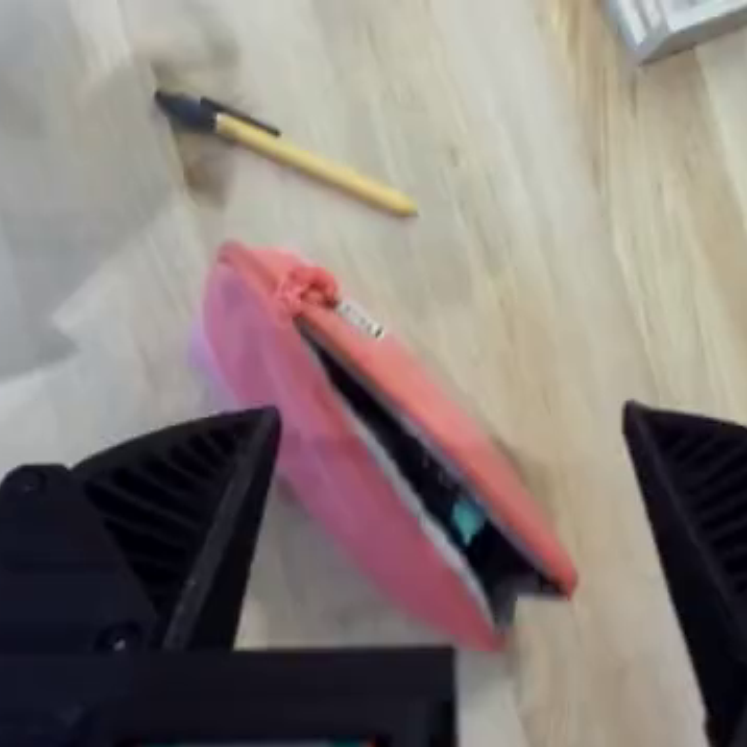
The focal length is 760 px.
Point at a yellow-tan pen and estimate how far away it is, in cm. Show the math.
Position in the image: (199, 113)
Edges: (158, 96), (414, 203)
Apparent size = sqrt((414 - 158)**2 + (203 - 96)**2) = 277 px
Actual size ~ 14.2 cm
Distance from the camera = focal length * actual size / apparent size = 760 * 14.2 / 277 = 39.0 cm
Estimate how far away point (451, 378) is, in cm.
42.6
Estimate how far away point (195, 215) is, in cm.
40.0
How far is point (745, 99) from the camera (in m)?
0.485
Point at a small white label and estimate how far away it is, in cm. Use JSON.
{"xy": [353, 314], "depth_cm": 34.8}
